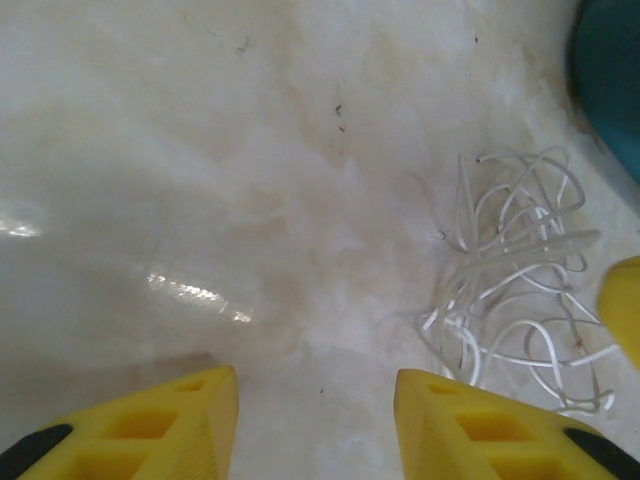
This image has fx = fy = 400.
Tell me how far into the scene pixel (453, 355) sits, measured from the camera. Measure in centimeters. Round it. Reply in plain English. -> From the viewpoint of this photo, pixel (453, 355) is 14 centimeters away.
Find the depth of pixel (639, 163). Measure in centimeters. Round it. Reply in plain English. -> The estimated depth of pixel (639, 163) from the camera is 20 centimeters.
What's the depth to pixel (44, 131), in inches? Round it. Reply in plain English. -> The estimated depth of pixel (44, 131) from the camera is 3 inches.
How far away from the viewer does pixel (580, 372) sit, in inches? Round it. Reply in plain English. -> Along the camera's viewing axis, pixel (580, 372) is 7 inches out.
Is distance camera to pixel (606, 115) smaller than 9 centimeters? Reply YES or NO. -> NO
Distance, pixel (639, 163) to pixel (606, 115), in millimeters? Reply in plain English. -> The distance from pixel (639, 163) to pixel (606, 115) is 36 millimeters.
